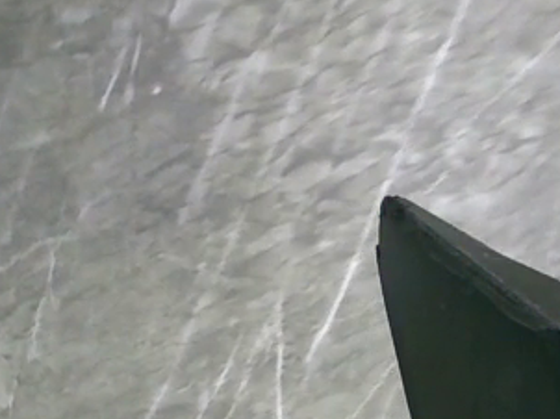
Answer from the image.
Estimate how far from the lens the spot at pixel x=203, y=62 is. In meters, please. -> 0.274
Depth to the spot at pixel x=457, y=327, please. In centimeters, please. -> 11.0
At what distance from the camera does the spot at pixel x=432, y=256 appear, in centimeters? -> 12.0
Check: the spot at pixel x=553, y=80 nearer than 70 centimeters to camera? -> Yes
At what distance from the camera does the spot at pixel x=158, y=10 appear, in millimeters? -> 254
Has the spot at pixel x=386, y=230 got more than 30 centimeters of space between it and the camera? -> No
